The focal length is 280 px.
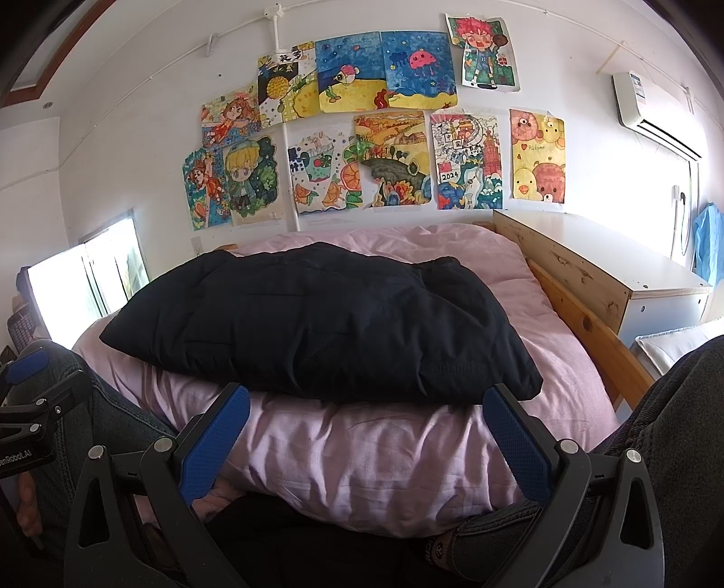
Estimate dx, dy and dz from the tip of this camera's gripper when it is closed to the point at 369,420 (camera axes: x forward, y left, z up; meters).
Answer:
(0.137, -0.004, -0.080)

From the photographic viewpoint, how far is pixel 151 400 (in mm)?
286

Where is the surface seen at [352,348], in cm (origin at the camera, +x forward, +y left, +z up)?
(23.2, 1.0, -3.7)

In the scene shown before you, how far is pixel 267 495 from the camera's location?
0.256 m

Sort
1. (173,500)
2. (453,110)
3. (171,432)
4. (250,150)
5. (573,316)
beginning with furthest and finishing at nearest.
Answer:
(250,150) → (453,110) → (573,316) → (171,432) → (173,500)

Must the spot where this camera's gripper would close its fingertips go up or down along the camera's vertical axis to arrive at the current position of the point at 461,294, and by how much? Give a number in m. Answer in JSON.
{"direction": "up", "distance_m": 0.049}

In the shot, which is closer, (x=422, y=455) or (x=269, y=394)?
(x=422, y=455)

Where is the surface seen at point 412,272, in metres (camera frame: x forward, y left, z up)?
(0.361, -0.062, 0.043)

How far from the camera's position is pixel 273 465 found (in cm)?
24.4

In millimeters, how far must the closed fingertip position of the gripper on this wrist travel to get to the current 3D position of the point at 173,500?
100

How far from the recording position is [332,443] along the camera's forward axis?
25.4 cm

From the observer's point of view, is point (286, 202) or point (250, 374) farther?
point (286, 202)

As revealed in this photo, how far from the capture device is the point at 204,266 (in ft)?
1.316

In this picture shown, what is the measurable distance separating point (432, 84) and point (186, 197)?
1.172 metres

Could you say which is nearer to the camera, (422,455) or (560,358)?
(422,455)

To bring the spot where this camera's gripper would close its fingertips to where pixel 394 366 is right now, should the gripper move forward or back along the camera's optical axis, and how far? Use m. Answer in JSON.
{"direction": "forward", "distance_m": 0.096}

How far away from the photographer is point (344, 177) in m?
0.960

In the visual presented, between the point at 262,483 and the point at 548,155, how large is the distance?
1.248 meters

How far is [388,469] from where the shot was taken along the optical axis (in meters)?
0.234

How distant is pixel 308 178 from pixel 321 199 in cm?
10.0

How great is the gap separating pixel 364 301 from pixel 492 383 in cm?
14.1

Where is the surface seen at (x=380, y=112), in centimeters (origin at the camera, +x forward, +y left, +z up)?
(82.9, -5.8, 69.1)

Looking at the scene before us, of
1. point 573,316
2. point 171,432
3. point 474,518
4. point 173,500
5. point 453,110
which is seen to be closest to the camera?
point 173,500

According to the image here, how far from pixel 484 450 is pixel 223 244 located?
4.159ft

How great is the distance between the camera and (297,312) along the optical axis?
25.1 centimetres

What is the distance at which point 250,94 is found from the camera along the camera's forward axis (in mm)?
819

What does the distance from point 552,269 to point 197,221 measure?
1386 mm
